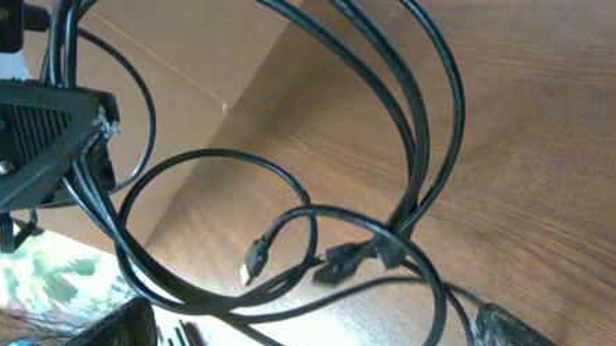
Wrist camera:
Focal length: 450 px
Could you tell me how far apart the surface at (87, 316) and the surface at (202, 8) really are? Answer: about 228 centimeters
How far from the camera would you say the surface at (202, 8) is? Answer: about 91 centimeters
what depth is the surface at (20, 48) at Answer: about 26 centimeters
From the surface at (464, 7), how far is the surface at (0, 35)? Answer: about 53 centimeters
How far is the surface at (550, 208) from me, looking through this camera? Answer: about 37 centimeters
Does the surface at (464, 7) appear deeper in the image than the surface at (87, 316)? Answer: no
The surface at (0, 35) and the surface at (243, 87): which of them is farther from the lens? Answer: the surface at (243, 87)
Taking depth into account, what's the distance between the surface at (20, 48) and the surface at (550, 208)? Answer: about 40 centimeters
